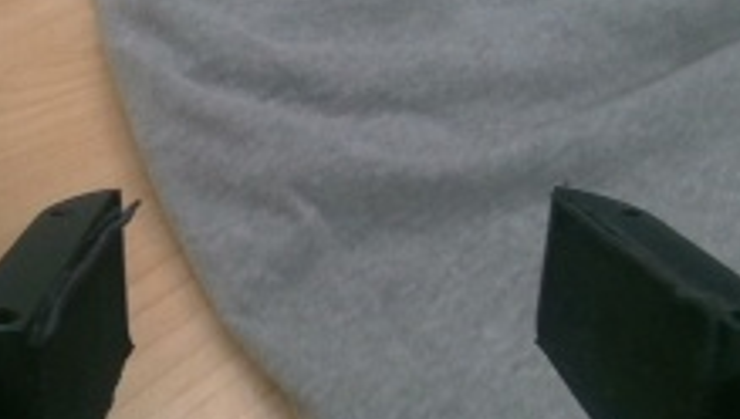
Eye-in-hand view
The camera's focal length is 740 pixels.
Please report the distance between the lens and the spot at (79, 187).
23.9 cm
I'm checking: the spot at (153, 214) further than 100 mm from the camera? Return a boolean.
true
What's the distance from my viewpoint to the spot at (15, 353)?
6.4 cm
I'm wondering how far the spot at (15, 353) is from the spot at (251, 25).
20.6 cm
